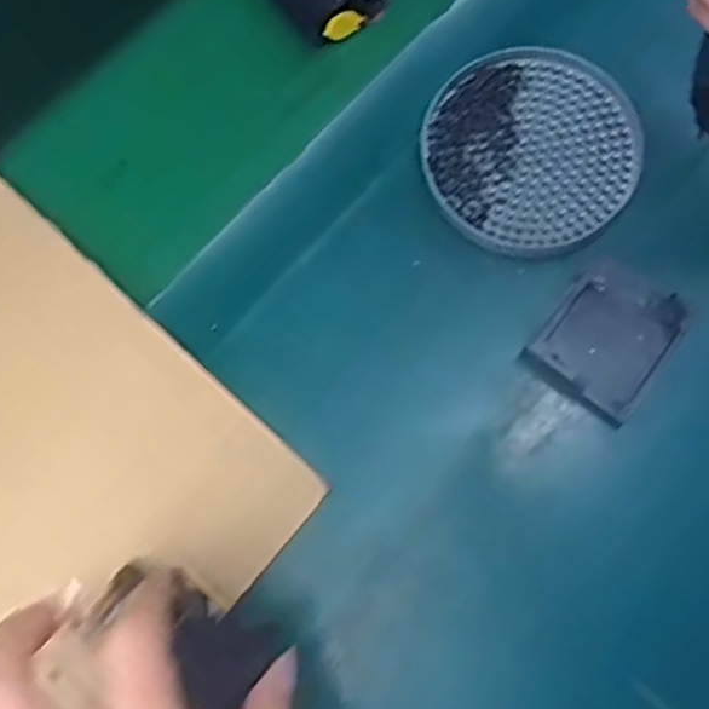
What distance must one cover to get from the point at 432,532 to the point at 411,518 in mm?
12

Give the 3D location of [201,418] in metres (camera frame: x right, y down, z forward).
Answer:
(-0.074, 0.030, 0.442)

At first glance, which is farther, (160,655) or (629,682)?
(629,682)

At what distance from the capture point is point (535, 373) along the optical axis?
421 mm

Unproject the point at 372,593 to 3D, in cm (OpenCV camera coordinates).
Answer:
(1.0, 11.1, 42.3)

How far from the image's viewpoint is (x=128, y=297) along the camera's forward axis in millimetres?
458

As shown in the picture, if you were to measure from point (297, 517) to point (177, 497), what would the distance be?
6.0 cm

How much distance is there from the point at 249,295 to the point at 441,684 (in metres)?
0.21

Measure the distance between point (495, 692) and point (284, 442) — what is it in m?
0.15

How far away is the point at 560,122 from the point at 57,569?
1.088 ft

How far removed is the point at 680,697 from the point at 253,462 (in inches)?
9.18

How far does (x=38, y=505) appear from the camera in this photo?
0.45m

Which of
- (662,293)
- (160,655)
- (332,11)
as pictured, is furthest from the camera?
(332,11)

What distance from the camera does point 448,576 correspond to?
0.42m

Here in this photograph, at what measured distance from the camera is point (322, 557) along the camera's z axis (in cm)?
42.4

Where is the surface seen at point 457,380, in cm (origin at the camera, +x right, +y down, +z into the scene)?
(5.2, 1.2, 42.9)

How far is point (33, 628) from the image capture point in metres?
0.34

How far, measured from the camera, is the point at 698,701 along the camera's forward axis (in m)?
0.41

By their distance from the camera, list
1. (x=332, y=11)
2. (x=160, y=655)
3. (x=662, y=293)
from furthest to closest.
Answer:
(x=332, y=11) → (x=662, y=293) → (x=160, y=655)

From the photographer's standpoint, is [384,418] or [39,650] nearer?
[39,650]

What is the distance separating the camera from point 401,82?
17.38 inches

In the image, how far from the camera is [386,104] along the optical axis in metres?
0.44
